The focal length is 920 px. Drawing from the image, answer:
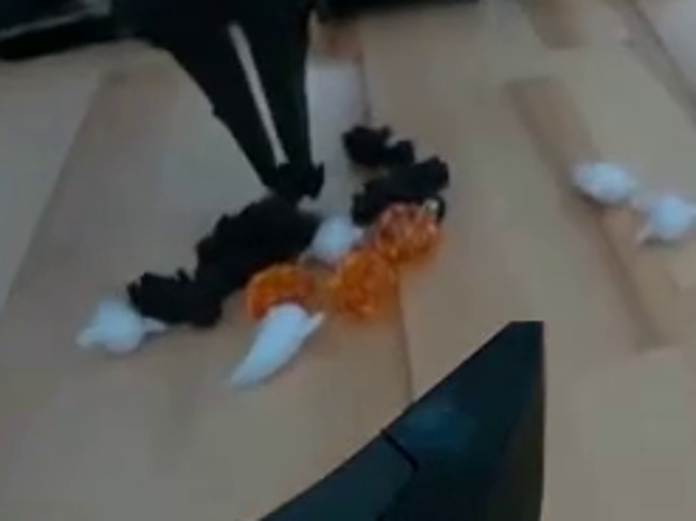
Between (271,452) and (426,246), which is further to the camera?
(426,246)

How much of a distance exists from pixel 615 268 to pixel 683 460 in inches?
3.47

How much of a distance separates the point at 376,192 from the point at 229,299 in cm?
6.6

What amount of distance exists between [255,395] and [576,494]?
106 mm

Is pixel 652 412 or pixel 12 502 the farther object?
pixel 12 502

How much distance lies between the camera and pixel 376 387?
289 millimetres

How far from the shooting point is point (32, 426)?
1.006ft

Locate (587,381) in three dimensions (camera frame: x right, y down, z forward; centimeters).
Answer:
(7.3, 3.7, 27.2)

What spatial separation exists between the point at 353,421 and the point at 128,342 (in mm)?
87

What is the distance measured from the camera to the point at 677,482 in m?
0.236

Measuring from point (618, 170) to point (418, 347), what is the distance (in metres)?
0.111

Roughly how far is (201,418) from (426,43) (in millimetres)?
268

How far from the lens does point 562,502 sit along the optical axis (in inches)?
9.43

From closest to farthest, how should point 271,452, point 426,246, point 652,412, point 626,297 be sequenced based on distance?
point 652,412 < point 271,452 < point 626,297 < point 426,246

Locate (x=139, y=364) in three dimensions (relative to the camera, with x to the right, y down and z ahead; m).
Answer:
(-0.065, 0.033, 0.321)

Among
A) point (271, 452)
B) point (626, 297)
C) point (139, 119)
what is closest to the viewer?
point (271, 452)

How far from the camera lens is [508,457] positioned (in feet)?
0.248

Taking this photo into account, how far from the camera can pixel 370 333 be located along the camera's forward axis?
1.019 ft

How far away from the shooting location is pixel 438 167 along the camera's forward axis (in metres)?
0.369

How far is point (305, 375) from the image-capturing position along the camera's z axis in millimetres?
300

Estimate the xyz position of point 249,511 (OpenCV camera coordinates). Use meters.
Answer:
(-0.024, 0.067, 0.262)

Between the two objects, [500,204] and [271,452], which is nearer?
[271,452]

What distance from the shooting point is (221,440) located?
285 mm
